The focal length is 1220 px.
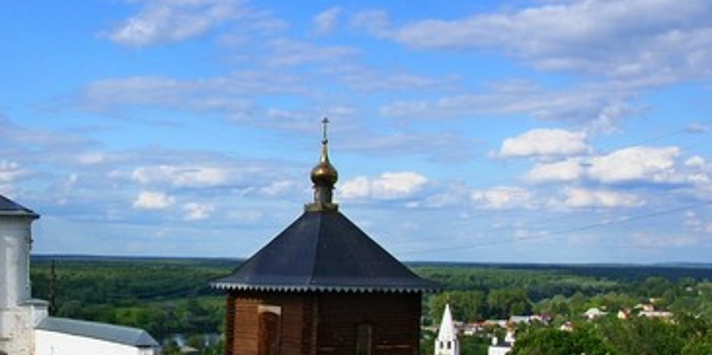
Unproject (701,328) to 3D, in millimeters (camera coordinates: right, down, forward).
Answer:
(14299, 6344, 54458)

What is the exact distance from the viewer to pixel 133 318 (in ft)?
205

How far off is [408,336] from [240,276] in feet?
9.78

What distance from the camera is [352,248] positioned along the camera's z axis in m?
20.9

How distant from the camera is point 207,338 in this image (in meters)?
63.1

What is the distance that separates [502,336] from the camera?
196 feet

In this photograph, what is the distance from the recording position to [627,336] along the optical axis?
56996 mm

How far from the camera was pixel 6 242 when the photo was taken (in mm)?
31458

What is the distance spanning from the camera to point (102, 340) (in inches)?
1053

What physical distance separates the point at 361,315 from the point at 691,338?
112 ft

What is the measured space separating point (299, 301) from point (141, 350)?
6.56m

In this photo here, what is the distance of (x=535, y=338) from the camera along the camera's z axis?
138ft

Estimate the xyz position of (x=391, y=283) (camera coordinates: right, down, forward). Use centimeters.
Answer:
(54, 174, 2038)

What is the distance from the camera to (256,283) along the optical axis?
20.2 metres

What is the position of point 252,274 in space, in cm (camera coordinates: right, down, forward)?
(-174, 163, 2059)
